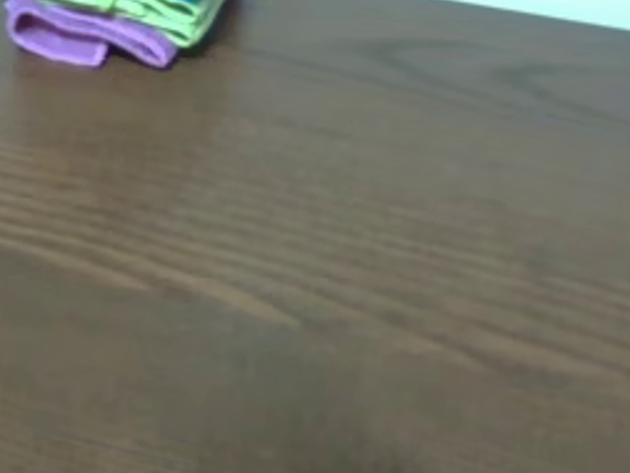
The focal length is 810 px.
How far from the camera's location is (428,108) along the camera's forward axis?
1.573ft

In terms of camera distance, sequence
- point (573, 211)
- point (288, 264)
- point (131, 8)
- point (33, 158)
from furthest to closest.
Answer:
point (131, 8) > point (573, 211) > point (33, 158) > point (288, 264)

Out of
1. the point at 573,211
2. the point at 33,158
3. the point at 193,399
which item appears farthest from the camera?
the point at 573,211

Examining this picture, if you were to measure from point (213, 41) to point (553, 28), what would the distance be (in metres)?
0.240

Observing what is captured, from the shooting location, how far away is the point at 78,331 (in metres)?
0.308

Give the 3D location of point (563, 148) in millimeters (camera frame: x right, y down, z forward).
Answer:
(133, -47, 465)

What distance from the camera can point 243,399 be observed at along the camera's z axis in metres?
0.297

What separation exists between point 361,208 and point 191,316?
0.111m

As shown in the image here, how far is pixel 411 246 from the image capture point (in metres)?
0.379

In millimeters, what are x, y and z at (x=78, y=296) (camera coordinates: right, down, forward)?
(-97, 24, 322)

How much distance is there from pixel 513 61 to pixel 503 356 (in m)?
0.263

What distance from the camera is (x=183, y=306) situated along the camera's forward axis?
12.86 inches

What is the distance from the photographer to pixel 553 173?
0.443m

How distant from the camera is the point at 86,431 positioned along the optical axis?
0.897ft

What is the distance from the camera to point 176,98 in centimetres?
45.0

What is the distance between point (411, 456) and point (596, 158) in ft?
0.778

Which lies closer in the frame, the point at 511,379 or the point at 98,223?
the point at 511,379

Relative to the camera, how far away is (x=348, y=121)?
0.455 m

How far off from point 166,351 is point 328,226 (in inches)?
4.28

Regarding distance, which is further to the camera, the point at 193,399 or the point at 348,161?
the point at 348,161

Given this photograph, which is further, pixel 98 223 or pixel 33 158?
pixel 33 158

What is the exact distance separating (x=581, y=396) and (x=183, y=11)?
29.2 centimetres

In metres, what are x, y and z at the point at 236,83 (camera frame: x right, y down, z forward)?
(-0.047, -0.088, 0.471)
